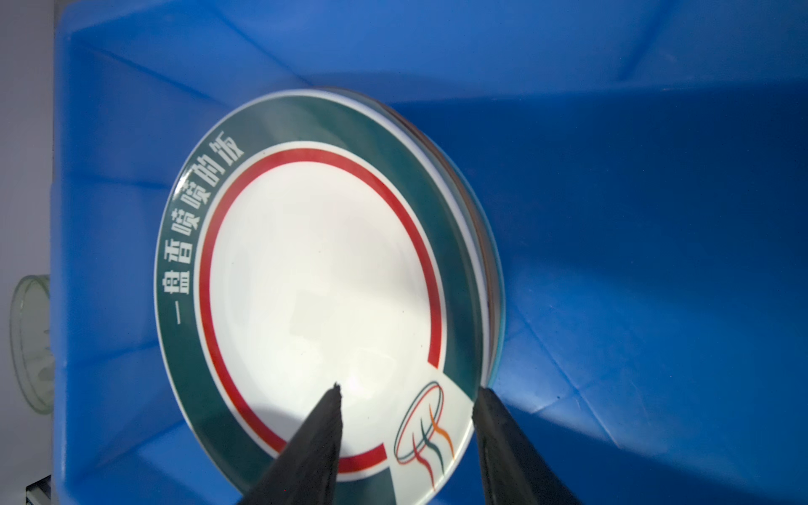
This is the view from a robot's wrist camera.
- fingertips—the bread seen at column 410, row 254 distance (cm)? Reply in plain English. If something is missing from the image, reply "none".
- none
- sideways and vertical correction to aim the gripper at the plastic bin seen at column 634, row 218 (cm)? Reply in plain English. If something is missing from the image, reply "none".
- Roughly 10.2 cm right and 4.0 cm up.
